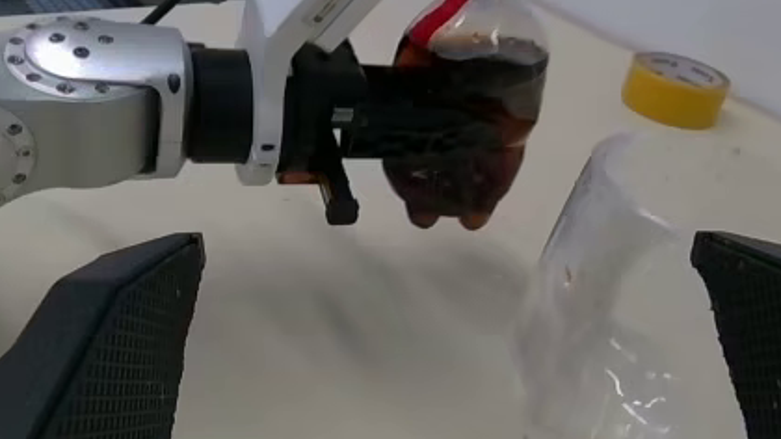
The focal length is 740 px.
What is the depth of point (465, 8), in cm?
29.8
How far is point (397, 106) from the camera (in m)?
0.301
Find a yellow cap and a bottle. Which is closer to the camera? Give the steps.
Yellow cap: pixel (677, 92), depth ~ 61.5 cm
Bottle: pixel (484, 45), depth ~ 29.5 cm
Compare the depths: 29.5 < 61.5
Closer: bottle
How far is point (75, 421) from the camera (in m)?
0.063
